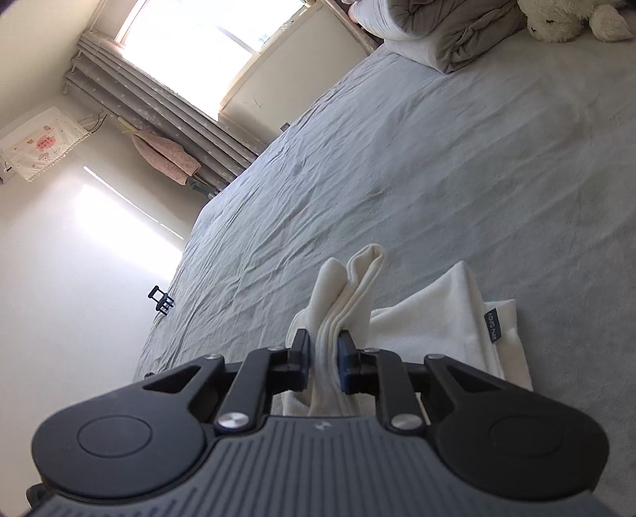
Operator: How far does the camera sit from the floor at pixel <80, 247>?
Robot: Approximately 1.6m.
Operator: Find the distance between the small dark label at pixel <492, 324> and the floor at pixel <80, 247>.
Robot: 2.4m or so.
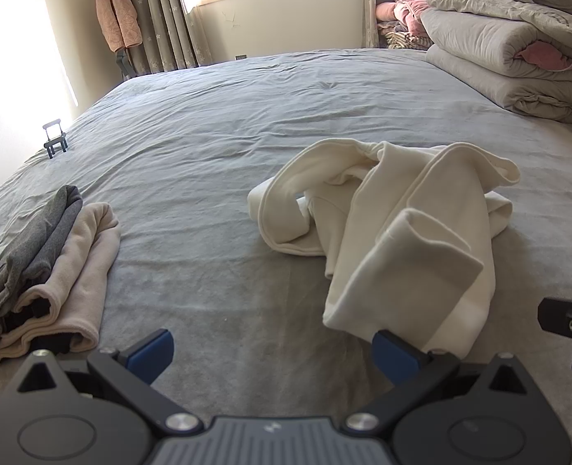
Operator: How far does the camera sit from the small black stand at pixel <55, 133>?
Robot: Approximately 0.8m.
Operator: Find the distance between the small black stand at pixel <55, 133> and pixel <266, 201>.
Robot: 0.9m or so.
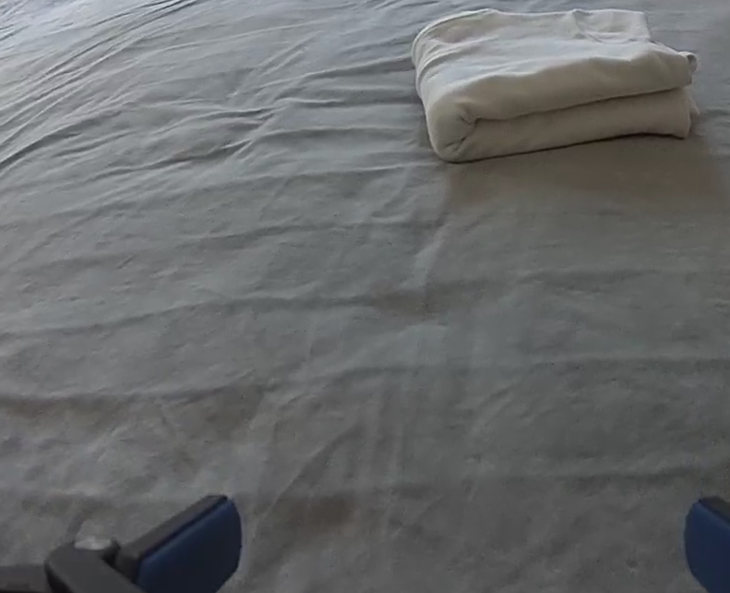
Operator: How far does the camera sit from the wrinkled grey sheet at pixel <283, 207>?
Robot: Approximately 0.4m.
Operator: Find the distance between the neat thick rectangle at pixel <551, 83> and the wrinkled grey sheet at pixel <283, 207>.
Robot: 0.2m or so.
